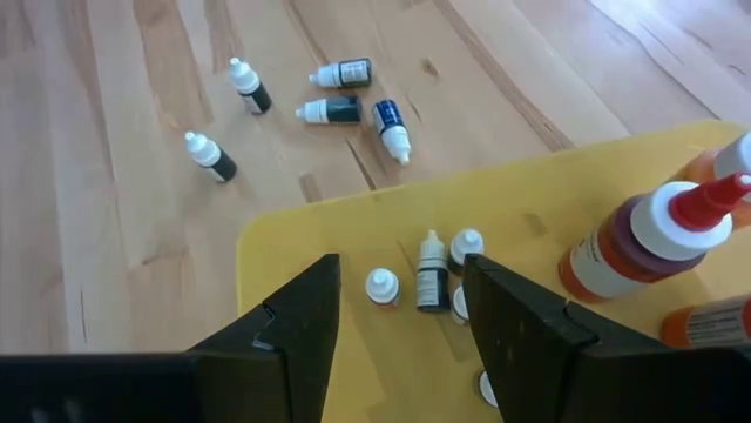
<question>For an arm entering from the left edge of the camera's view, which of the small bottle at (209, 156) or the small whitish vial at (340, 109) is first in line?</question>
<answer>the small bottle</answer>
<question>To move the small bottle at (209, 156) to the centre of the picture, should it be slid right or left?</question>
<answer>right</answer>
